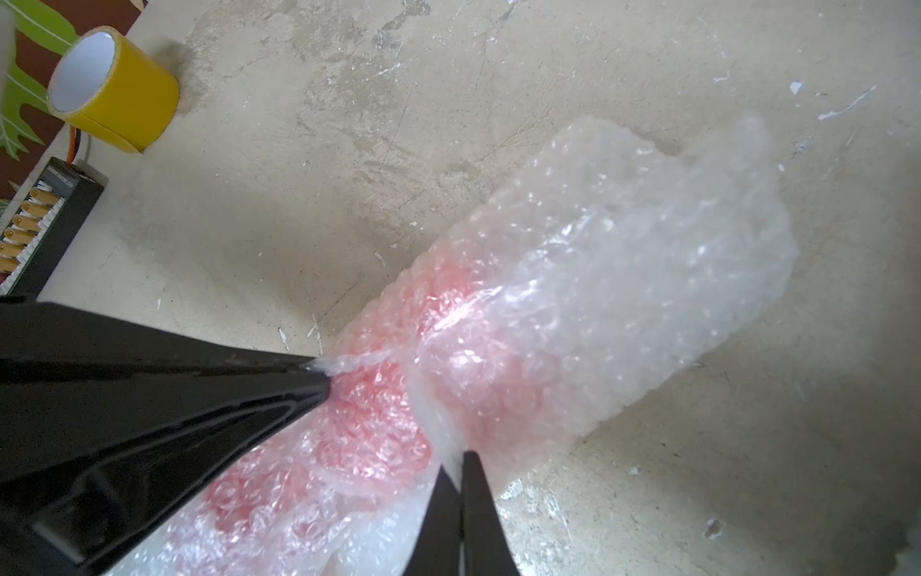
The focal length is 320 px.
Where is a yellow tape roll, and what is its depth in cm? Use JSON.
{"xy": [113, 92], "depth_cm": 28.0}
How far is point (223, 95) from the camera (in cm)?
30.8
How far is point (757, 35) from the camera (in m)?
0.195
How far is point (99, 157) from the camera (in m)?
0.337
